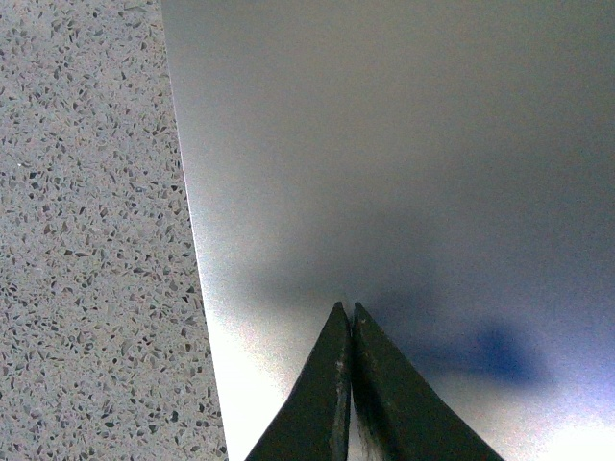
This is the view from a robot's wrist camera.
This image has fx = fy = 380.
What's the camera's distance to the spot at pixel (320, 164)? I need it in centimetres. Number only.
11.1

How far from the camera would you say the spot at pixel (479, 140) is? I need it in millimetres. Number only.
107

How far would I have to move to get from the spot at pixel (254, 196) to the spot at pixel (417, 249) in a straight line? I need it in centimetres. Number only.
5.0

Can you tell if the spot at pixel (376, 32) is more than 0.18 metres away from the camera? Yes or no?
no

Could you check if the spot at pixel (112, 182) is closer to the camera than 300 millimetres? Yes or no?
yes

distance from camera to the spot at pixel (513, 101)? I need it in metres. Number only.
0.108

